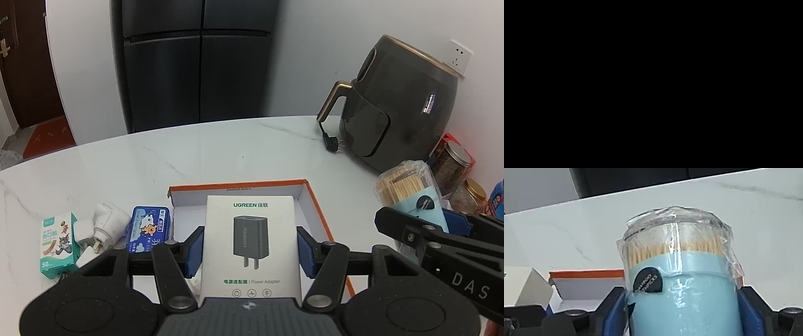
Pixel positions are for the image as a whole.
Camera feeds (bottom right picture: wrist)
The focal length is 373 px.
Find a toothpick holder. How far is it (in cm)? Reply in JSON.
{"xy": [686, 331], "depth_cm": 11.1}
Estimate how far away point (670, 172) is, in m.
1.465
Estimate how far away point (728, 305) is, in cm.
11.9
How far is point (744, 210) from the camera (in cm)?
54.6
